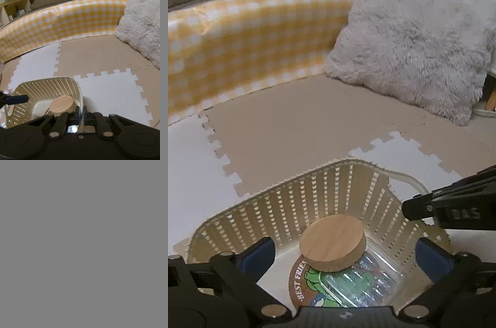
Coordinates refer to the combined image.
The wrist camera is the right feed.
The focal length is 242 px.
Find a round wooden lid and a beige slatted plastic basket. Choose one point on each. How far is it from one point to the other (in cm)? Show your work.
Round wooden lid: at (333, 246), depth ≈ 22.7 cm
Beige slatted plastic basket: at (294, 203), depth ≈ 22.8 cm
Offset across the image ≈ 5.6 cm
Depth offset = 22.8 − 22.7 = 0.1 cm
Distance = √(offset across the image² + depth offset²) = √(5.6² + 0.1²) = 5.6 cm
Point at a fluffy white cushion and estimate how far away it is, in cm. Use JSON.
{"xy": [416, 35], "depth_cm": 40.1}
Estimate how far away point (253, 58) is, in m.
0.427
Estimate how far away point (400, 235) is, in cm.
23.5
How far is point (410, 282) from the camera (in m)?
0.231
